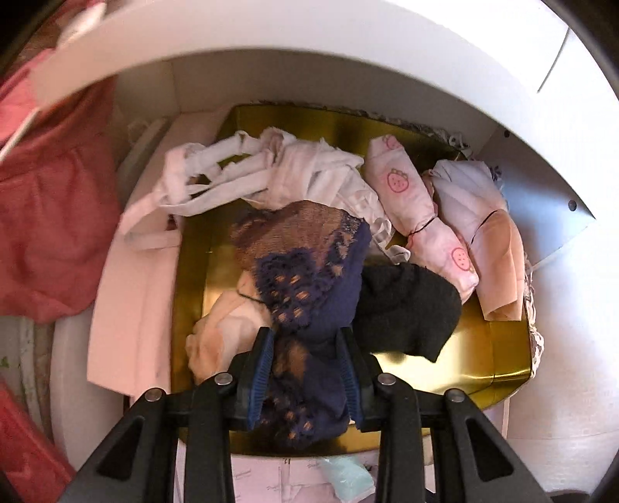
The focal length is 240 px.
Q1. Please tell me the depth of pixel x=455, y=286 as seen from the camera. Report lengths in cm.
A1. 15.2 centimeters

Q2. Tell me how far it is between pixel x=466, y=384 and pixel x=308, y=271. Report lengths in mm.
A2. 193 millimeters

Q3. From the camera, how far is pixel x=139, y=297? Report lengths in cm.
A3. 16.2 centimeters

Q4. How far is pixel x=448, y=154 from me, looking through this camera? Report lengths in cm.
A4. 23.8 centimeters

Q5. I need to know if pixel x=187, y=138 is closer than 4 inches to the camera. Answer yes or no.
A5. no

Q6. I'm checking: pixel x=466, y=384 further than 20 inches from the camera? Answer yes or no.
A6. no

